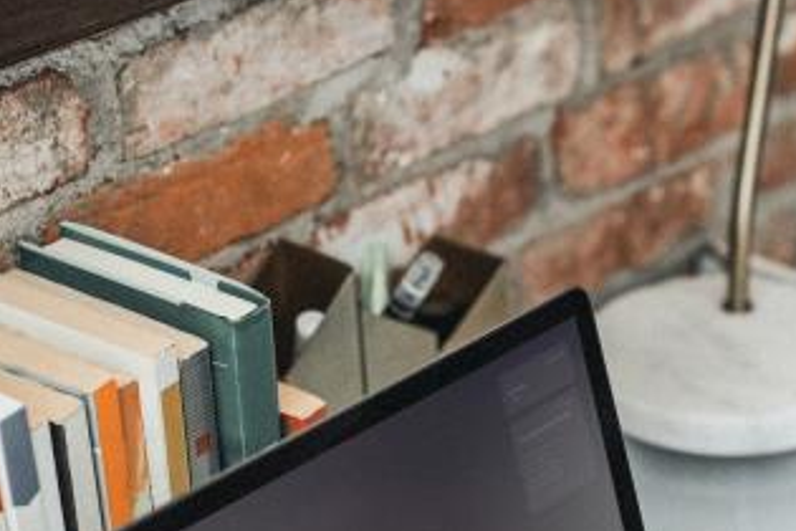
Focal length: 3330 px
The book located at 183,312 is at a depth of 1.62 m.
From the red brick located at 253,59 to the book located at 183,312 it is 0.25 m.
